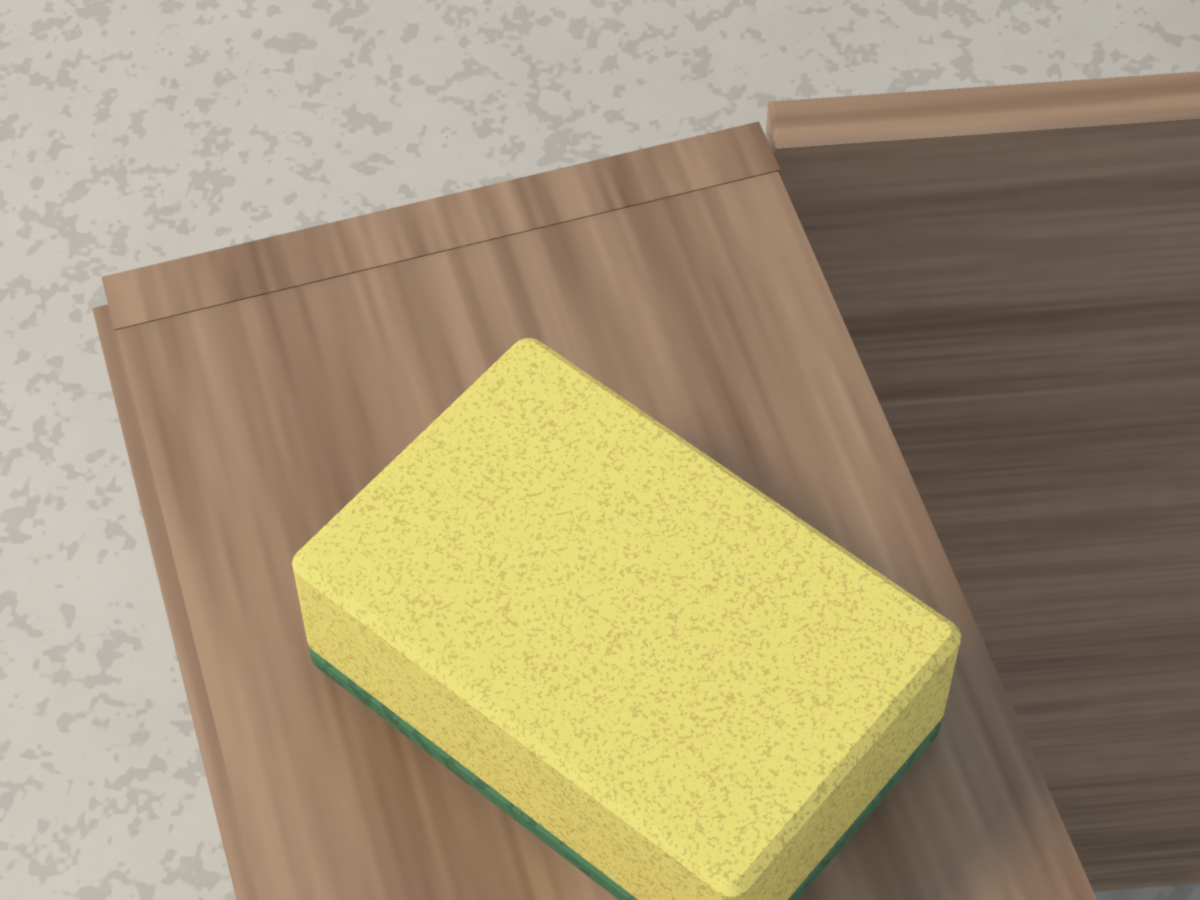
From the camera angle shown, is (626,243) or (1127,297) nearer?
(626,243)

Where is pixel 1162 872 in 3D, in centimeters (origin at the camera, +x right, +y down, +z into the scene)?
(20.5, 15.4, 95.7)

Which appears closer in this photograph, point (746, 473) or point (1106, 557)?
point (746, 473)

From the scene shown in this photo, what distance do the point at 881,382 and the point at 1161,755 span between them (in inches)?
10.20

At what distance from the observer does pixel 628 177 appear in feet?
1.926

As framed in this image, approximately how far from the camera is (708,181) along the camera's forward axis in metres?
0.586

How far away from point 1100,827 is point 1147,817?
17 mm

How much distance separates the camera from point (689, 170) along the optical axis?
588 mm

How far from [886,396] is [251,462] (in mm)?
200

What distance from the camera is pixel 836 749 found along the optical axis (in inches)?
18.34

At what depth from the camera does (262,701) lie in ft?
1.691

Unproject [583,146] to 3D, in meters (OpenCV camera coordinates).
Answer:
(-0.007, -0.135, 1.166)

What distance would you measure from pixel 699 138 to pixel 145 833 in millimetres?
485

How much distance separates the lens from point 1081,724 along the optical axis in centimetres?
85.0

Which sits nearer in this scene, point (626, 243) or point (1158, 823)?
point (626, 243)

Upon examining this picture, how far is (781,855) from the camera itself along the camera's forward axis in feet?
1.508

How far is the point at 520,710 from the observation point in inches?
18.52

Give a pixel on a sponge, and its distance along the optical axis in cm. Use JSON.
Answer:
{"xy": [624, 640], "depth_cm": 47.8}
